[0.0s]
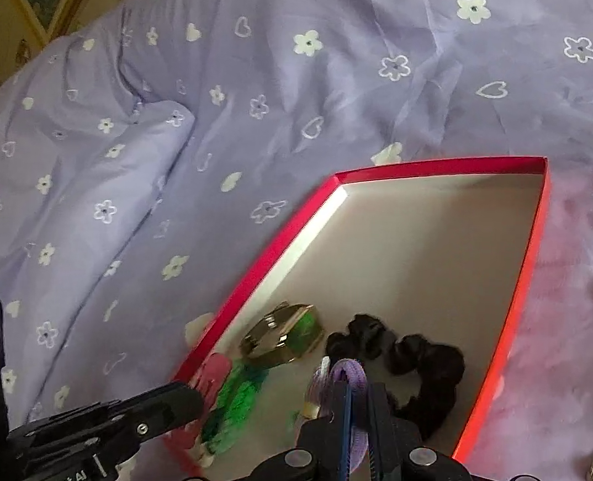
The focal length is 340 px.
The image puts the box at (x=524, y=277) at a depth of 0.14 m.
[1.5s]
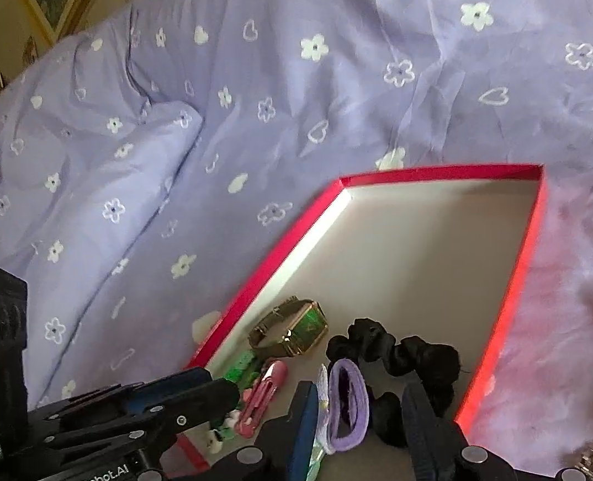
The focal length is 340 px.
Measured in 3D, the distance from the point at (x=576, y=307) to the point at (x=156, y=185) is 0.69 m.
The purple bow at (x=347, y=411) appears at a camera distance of 0.15 m.
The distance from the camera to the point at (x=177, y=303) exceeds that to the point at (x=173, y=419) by 0.24 m.
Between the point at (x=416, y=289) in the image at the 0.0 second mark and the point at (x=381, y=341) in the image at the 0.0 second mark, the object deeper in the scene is the point at (x=416, y=289) in the image at the 0.0 second mark.
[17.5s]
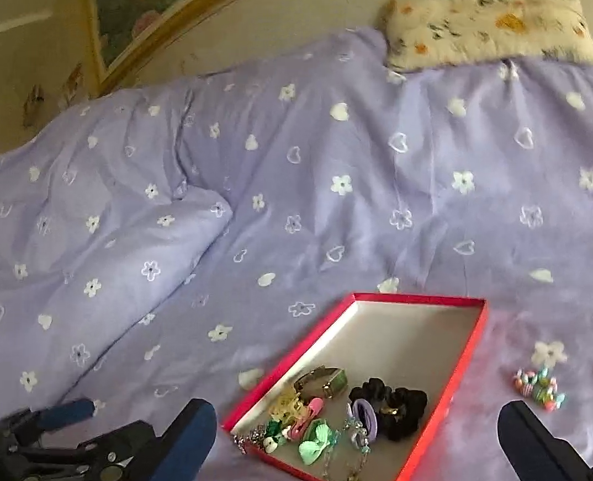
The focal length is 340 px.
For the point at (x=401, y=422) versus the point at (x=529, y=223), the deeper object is the point at (x=529, y=223).
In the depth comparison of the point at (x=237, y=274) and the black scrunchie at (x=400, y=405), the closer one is the black scrunchie at (x=400, y=405).
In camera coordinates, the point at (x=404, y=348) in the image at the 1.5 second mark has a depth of 0.16 m.
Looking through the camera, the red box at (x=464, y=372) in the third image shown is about 0.30 m away.
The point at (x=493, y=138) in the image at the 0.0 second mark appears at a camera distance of 0.26 m.
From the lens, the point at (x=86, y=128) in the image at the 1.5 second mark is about 0.74 m away.
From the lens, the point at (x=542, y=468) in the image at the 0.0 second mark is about 0.09 m away.
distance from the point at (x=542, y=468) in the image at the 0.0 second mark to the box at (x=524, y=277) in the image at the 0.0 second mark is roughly 0.09 m
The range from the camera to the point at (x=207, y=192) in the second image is 0.56 m.
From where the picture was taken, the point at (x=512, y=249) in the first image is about 0.18 m away.
